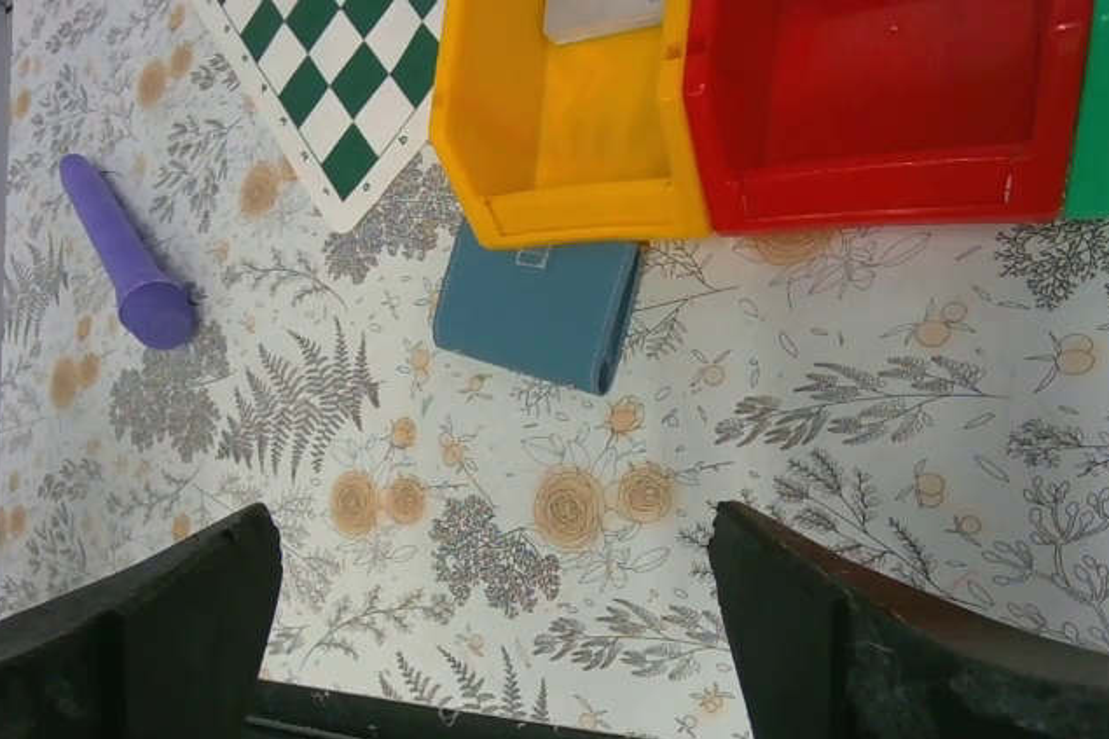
- Depth of the blue stitched card holder seen at (537, 304) from the viewer? No need to be exact. Write numbers in words.
- thirty-seven centimetres
- 4 centimetres wide hole, the blue stitched card holder seen at (537, 304) pass or not
- no
